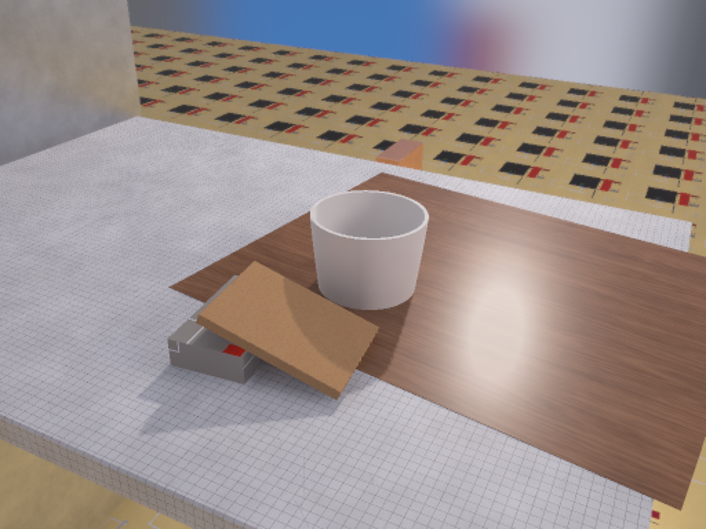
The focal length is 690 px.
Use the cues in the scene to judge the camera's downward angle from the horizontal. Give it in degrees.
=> 29
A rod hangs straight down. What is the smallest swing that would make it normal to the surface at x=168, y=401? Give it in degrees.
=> 0
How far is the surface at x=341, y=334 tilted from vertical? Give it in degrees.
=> 71
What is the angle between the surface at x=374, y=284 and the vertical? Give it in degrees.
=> 6
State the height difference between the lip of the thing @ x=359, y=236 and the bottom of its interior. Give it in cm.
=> 7.8
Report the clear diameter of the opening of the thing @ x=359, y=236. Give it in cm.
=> 11.3
